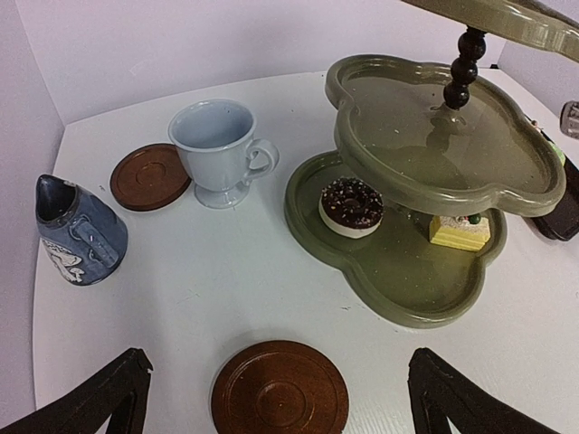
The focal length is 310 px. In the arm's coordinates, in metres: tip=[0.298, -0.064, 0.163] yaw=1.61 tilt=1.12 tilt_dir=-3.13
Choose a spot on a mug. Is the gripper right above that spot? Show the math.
Mug: at (210, 131)
Where the gripper would land: (272, 401)
Offset right in the picture ≈ -0.073 m
Offset up in the picture ≈ 0.255 m
Picture right, in the arm's axes = (cos(yaw), sin(yaw)) = (cos(1.61), sin(1.61)) = (-0.039, 0.999)
Picture up, in the arm's axes = (-sin(yaw), cos(yaw)) = (-0.999, -0.039)
Move = offset right × picture right + offset up × picture up = -0.073 × (-0.039, 0.999) + 0.255 × (-0.999, -0.039) = (-0.252, -0.083) m
Goal = tip + move = (0.298, -0.064) + (-0.252, -0.083) = (0.046, -0.147) m
Distance to move = √((-0.252)² + (-0.083)²) = 0.265 m
Lined up (within 0.02 m)? 0.265 ≥ 0.02, so no
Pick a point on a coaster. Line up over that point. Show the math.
Coaster: at (149, 178)
Where the gripper would land: (272, 401)
Offset right in the picture ≈ -0.158 m
Offset up in the picture ≈ 0.242 m
Picture right, in the arm's axes = (cos(yaw), sin(yaw)) = (cos(1.61), sin(1.61)) = (-0.039, 0.999)
Picture up, in the arm's axes = (-sin(yaw), cos(yaw)) = (-0.999, -0.039)
Move = offset right × picture right + offset up × picture up = -0.158 × (-0.039, 0.999) + 0.242 × (-0.999, -0.039) = (-0.236, -0.167) m
Goal = tip + move = (0.298, -0.064) + (-0.236, -0.167) = (0.062, -0.231) m
Distance to move = √((-0.236)² + (-0.167)²) = 0.289 m
Lined up before moving (within 0.02 m)? 0.289 ≥ 0.02, so no
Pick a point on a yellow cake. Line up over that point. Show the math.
Yellow cake: at (455, 232)
Where the gripper would land: (272, 401)
Offset right in the picture ≈ 0.193 m
Offset up in the picture ≈ 0.150 m
Picture right, in the arm's axes = (cos(yaw), sin(yaw)) = (cos(1.61), sin(1.61)) = (-0.039, 0.999)
Picture up, in the arm's axes = (-sin(yaw), cos(yaw)) = (-0.999, -0.039)
Move = offset right × picture right + offset up × picture up = 0.193 × (-0.039, 0.999) + 0.150 × (-0.999, -0.039) = (-0.157, 0.187) m
Goal = tip + move = (0.298, -0.064) + (-0.157, 0.187) = (0.141, 0.123) m
Distance to move = √((-0.157)² + 0.187²) = 0.244 m
Lined up before moving (within 0.02 m)? 0.244 ≥ 0.02, so no
